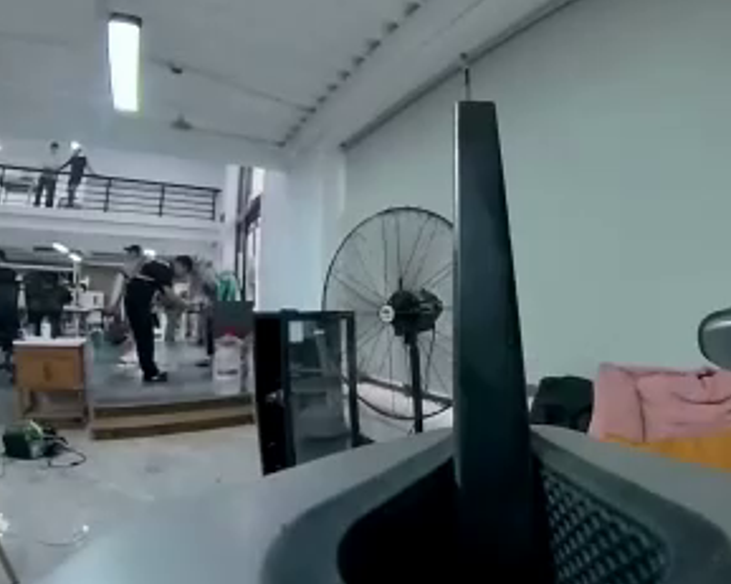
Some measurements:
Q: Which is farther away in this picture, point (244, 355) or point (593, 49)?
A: point (244, 355)
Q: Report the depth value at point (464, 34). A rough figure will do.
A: 1.9 meters.
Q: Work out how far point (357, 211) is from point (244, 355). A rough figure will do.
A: Somewhere around 2.1 meters.
